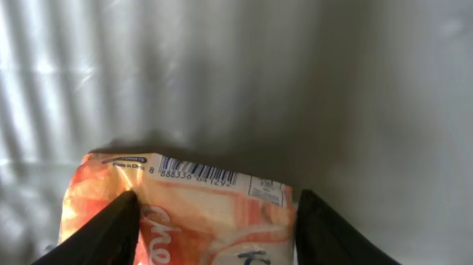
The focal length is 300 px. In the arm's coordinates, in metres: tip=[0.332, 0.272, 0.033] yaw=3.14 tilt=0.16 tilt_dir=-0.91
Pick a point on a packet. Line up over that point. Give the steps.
Packet: pixel (216, 220)
Going straight down, the gripper lands at: (209, 206)
Gap right in the picture ≈ 0.003 m
Gap up in the picture ≈ 0.004 m
Picture right, in the arm's axes = (cos(yaw), sin(yaw)) = (cos(3.14), sin(3.14)) = (-1.000, 0.002)
Picture up, in the arm's axes = (-sin(yaw), cos(yaw)) = (-0.002, -1.000)
Move = gap right * picture right + gap up * picture up = 0.003 * (-1.000, 0.002) + 0.004 * (-0.002, -1.000) = (-0.003, -0.004) m
Goal = tip + move = (0.332, 0.272) + (-0.003, -0.004) = (0.329, 0.268) m
Length of the move = sqrt((-0.003)^2 + (-0.004)^2) = 0.005 m
Lined up to begin with (within 0.02 m)? 0.005 < 0.02, so yes
